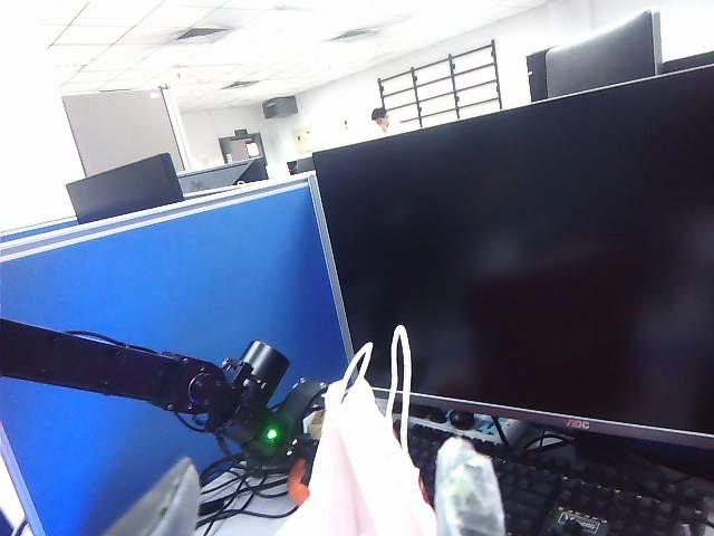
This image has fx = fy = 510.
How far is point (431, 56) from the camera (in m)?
6.886
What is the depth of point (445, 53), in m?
6.844
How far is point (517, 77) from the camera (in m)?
6.624
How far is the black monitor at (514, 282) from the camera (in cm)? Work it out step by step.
Physical size: about 34.7 cm
Opposite edges: (514, 109), (514, 405)
Apparent size = 405 - 109 = 296 px
Depth = focal length * physical size / apparent size = 510 * 34.7 / 296 = 59.8 cm
